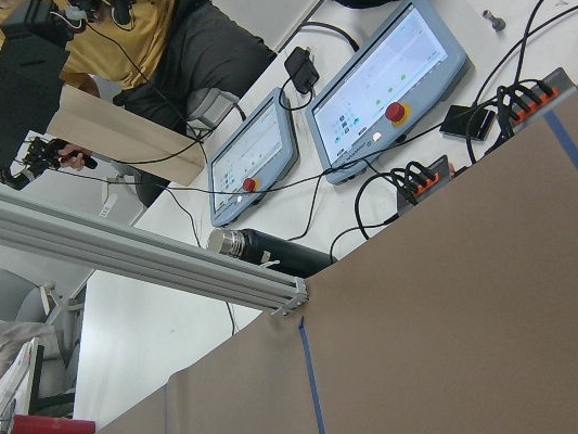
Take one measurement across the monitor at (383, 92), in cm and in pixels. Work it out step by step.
Actual size: about 29.5 cm
Endpoints: (321, 162), (444, 25)
Apparent size = sqrt((444 - 321)^2 + (162 - 25)^2) = 184 px
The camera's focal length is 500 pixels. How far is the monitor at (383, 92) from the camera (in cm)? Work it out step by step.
Depth = focal length * actual size / apparent size = 500 * 29.5 / 184 = 80.2 cm
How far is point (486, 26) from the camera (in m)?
0.733
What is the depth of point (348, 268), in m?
0.670
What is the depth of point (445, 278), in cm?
55.1
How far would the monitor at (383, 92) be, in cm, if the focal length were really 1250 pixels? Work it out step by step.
Depth = focal length * actual size / apparent size = 1250 * 29.5 / 184 = 200.4 cm
